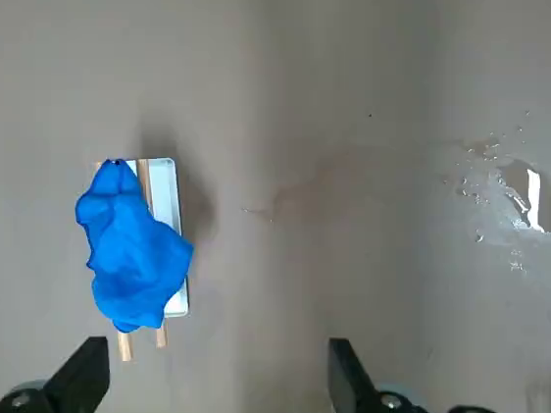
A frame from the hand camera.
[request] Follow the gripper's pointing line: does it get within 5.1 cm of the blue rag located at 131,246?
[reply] no
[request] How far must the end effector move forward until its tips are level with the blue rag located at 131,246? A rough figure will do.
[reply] 25 cm
